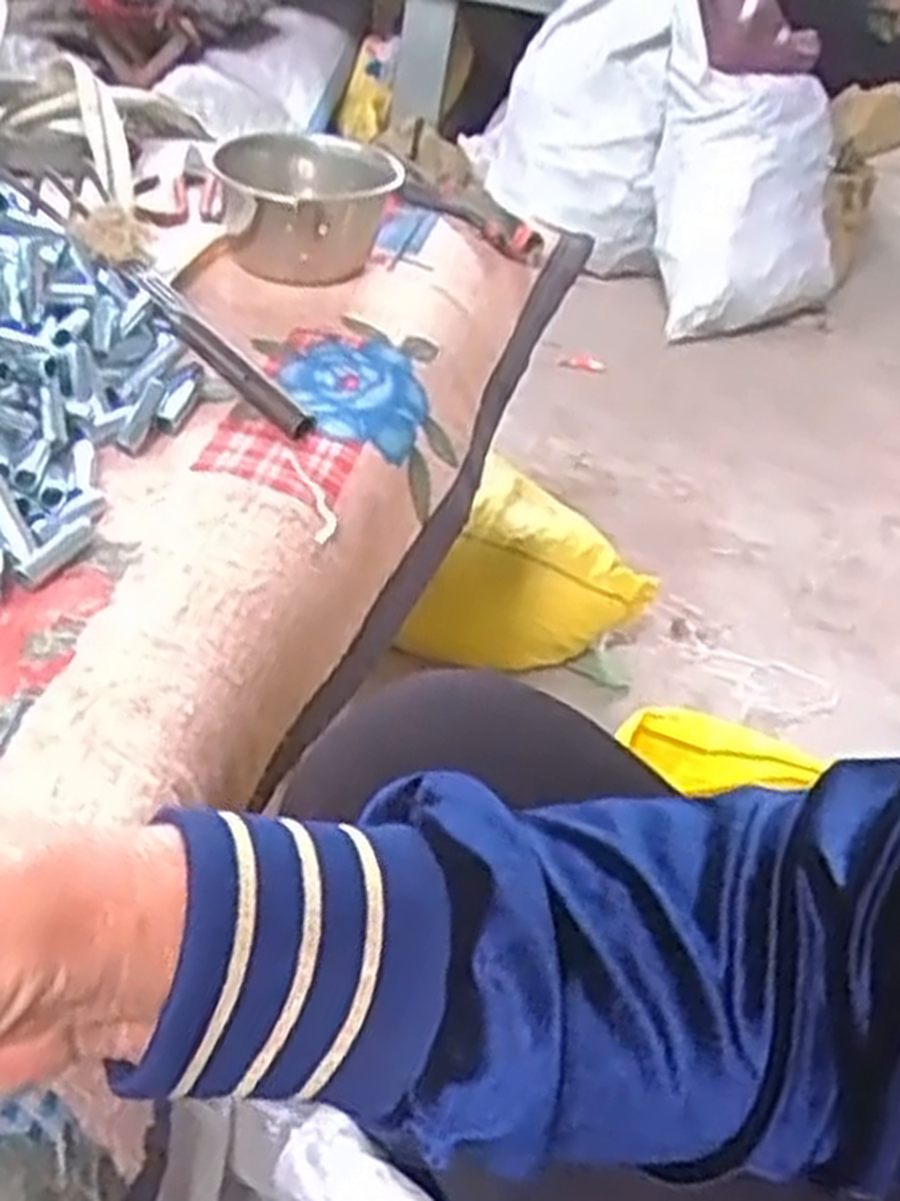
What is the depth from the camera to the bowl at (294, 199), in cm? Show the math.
Edge pixels: (210, 171), (405, 171)
Physical span across the line of sight ≈ 12.6 cm
Span in the image = 405 − 210 = 195 px
Focal length ≈ 1250 px
Distance from the camera = focal length × physical span ÷ span in the image = 1250 × 12.6 ÷ 195 = 80.8 cm
